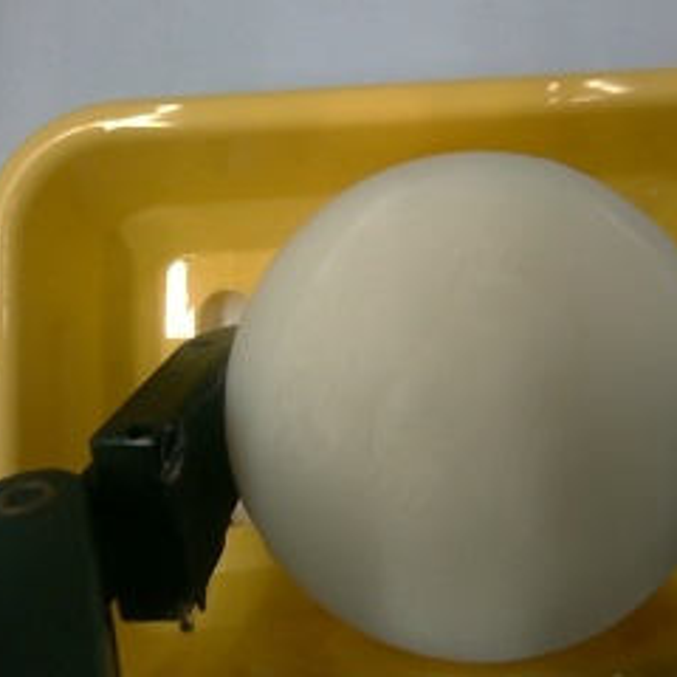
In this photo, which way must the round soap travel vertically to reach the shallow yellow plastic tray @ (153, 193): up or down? up
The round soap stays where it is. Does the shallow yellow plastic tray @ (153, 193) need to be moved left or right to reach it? right
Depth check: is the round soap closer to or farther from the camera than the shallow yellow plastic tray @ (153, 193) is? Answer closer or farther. closer
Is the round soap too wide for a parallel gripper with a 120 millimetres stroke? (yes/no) no
